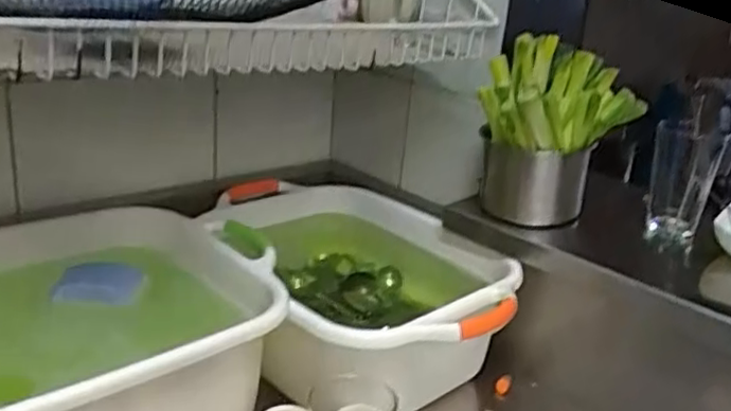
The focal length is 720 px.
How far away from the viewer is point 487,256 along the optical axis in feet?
3.367

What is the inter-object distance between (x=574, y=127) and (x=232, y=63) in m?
0.426

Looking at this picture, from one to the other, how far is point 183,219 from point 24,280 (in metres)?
0.220

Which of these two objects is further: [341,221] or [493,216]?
[341,221]

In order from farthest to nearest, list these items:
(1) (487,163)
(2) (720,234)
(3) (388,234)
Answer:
(3) (388,234) → (1) (487,163) → (2) (720,234)

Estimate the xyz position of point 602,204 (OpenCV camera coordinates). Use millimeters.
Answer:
(535, -1, 1631)

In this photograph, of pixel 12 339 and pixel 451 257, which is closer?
pixel 12 339

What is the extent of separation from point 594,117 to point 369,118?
1.520ft

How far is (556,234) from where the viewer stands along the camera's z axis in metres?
0.987

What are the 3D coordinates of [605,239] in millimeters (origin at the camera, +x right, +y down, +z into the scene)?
(563, 81, 1692)

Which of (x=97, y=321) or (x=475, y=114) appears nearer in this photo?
(x=97, y=321)

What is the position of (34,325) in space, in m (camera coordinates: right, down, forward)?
(-0.375, 0.136, 0.817)

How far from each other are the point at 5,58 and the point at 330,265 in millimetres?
556

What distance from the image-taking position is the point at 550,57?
97.0 centimetres

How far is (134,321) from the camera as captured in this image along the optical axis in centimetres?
84.3

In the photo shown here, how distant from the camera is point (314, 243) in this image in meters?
1.090

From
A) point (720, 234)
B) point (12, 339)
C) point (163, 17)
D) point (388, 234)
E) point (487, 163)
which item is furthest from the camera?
point (388, 234)

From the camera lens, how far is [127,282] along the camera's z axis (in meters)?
0.885

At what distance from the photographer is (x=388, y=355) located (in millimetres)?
860

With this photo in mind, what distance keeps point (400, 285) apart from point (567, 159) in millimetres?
282

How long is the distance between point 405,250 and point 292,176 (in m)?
0.271

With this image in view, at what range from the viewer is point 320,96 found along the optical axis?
1178 mm

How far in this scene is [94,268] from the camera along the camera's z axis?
2.894ft
